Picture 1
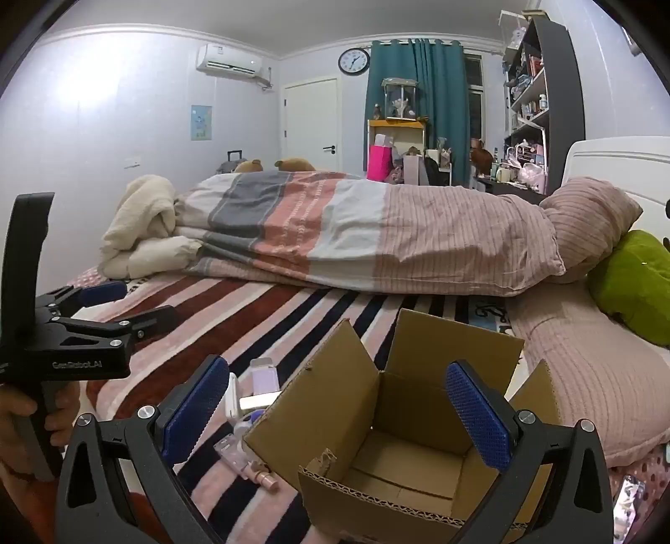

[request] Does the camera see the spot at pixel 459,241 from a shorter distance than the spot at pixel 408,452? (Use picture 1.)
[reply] No.
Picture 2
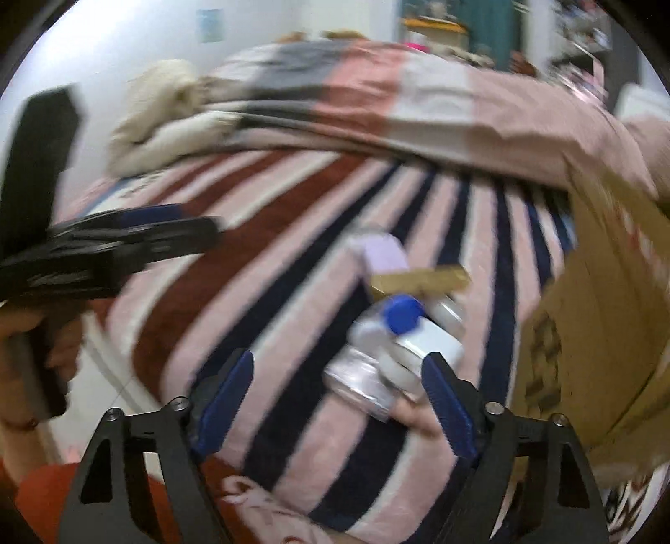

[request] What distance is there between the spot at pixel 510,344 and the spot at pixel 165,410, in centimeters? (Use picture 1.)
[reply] My estimate is 25.7 cm.
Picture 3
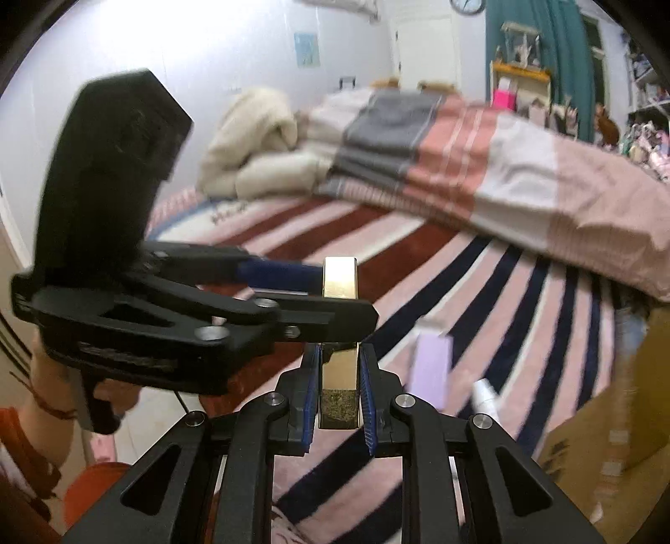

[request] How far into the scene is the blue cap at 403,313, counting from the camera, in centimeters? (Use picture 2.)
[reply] About 18.5 cm from the camera.
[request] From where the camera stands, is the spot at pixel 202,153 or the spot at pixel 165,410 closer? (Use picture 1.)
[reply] the spot at pixel 165,410
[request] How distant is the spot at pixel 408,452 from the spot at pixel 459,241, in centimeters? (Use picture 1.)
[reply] Around 41.4 cm, point to point.
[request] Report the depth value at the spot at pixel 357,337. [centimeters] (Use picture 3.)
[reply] That's 10.1 cm.
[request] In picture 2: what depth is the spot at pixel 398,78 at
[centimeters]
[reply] The camera is 39.7 cm from the spot at pixel 398,78.
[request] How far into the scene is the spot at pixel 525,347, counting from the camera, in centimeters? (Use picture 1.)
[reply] Looks like 39.1 cm.
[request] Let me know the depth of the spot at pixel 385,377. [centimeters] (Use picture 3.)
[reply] The depth is 9.3 cm.
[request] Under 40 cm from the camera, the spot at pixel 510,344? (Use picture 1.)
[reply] Yes.
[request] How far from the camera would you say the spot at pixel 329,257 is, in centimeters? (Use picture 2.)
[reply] Depth: 27.1 cm.
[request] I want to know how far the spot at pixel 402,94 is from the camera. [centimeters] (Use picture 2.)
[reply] Close to 40.4 cm.
